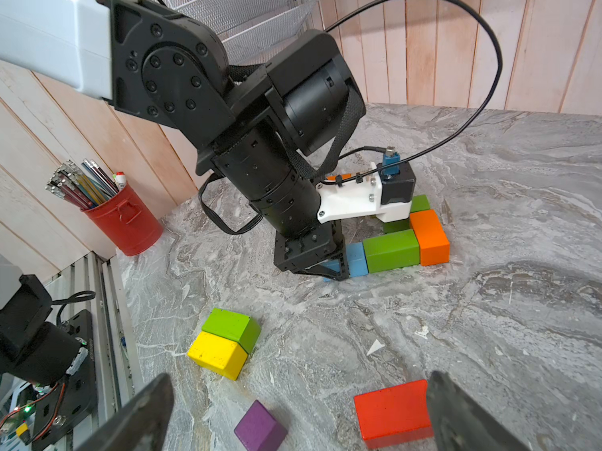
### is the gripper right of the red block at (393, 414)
no

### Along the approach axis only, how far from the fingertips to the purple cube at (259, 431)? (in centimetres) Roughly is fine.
7cm in the pointing direction.

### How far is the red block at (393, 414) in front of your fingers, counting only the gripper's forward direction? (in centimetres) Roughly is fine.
Roughly 6cm.

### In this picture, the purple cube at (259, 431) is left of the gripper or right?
Should be left.

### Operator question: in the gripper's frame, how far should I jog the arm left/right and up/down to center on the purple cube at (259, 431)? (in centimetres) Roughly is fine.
Move the gripper 4cm to the left and 15cm down.

